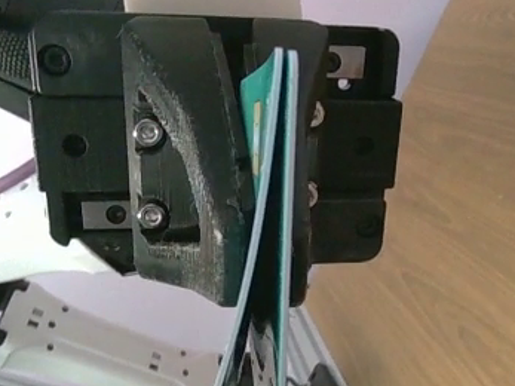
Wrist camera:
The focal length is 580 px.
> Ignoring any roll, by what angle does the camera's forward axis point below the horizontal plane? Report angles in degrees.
13 degrees
